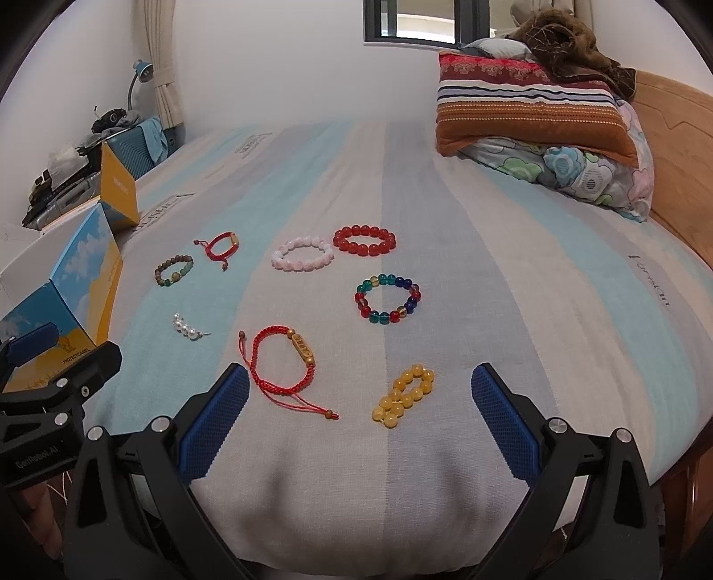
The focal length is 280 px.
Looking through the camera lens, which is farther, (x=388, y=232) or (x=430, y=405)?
(x=388, y=232)

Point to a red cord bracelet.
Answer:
[285, 364]

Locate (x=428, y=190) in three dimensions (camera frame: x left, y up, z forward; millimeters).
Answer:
(-132, 207, 531)

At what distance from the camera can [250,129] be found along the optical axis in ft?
3.443

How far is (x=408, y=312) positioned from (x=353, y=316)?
0.173 ft

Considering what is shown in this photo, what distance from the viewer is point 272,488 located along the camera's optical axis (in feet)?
0.458

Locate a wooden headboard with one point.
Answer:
(678, 156)

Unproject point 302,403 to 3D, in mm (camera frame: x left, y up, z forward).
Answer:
(46, -85, 190)

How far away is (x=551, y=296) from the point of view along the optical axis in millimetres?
277

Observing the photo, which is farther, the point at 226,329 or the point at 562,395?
the point at 226,329

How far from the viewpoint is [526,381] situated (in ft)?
0.647

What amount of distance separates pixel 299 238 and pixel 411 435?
268 millimetres

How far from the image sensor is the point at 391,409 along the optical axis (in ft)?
0.610

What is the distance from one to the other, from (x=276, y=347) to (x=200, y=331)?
0.088m

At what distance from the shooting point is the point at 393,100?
100.5 cm

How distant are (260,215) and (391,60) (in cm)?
103.0

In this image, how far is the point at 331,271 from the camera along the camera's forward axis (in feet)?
1.009

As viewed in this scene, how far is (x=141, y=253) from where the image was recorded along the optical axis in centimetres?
35.4

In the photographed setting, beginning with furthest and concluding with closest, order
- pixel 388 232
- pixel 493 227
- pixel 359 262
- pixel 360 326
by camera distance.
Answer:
pixel 493 227
pixel 388 232
pixel 359 262
pixel 360 326

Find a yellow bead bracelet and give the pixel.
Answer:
(403, 395)

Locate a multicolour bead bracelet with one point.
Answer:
(388, 298)
